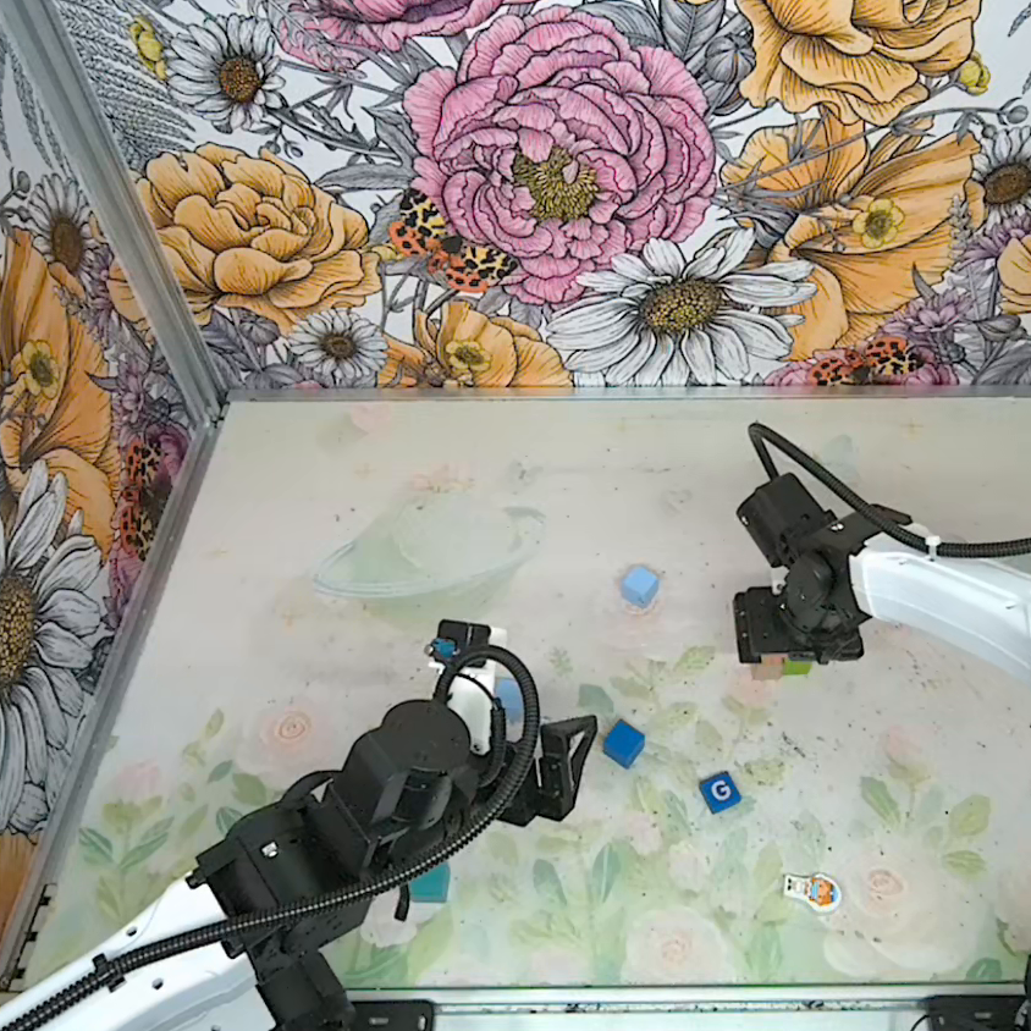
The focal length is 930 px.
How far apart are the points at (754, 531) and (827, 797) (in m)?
0.286
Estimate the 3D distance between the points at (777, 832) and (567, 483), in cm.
47.4
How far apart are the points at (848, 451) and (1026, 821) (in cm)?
48.4
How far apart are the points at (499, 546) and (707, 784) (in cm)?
36.9
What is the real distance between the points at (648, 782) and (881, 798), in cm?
22.5
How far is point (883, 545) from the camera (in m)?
0.669
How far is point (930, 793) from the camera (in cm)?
89.8
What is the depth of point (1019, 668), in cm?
56.7
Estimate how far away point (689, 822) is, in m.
0.878
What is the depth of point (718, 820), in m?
0.879
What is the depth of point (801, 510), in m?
0.784
